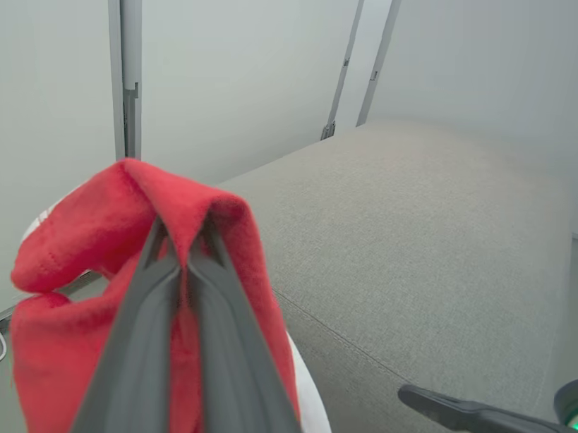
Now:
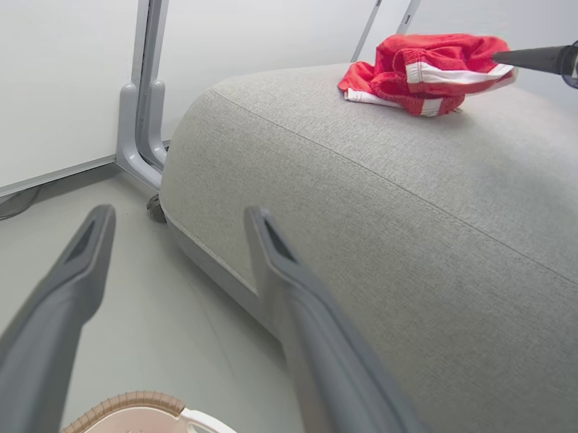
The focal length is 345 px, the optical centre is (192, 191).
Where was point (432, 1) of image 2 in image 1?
[394, 62]
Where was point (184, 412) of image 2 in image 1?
out of view
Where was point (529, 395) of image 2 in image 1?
out of view
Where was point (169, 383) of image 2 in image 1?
out of view
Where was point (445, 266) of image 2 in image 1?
[348, 388]
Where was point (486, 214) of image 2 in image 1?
[377, 342]
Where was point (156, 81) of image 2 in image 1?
hidden
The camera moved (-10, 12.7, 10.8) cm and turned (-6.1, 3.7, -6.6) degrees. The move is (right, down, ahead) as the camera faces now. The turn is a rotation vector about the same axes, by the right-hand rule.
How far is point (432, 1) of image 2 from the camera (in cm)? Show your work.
Match in image 1: (394, 62)
Lens distortion: too large to triangulate
Estimated depth ~ 116.5 cm
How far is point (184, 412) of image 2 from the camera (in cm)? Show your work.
Match in image 1: out of view, so can't triangulate
Estimated depth ~ 29.6 cm
